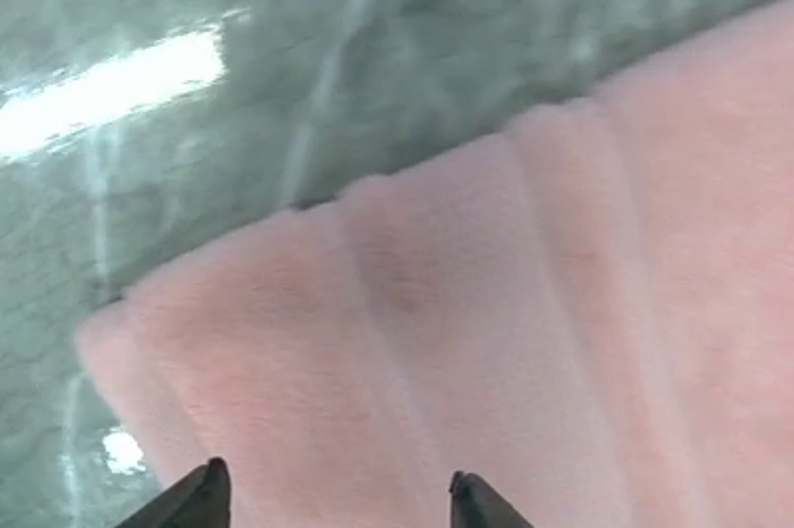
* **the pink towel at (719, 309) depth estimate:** 227 mm.
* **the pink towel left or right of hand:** Right.
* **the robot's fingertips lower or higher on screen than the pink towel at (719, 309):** Lower.
